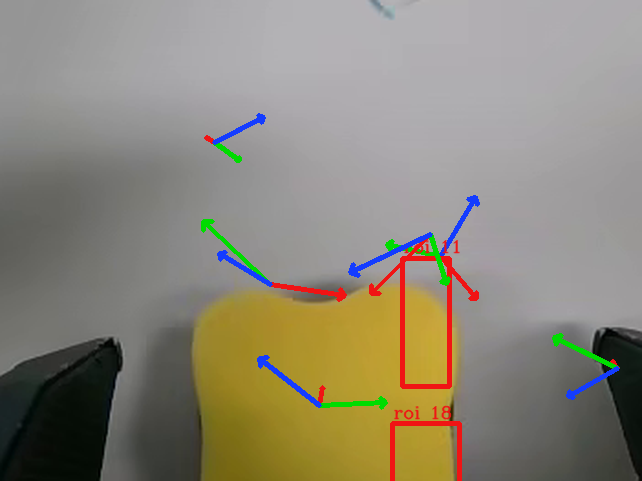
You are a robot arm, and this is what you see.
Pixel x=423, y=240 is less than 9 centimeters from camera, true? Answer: No.
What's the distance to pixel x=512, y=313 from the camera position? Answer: 11.0 centimeters.
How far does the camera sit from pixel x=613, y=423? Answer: 10.5 centimeters.
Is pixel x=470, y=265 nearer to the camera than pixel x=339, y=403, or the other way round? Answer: Pixel x=339, y=403.
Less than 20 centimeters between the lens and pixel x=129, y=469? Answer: Yes.
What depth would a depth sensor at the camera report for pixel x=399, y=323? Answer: 9.6 centimeters.
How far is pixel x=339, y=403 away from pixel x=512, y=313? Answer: 3.4 centimeters.
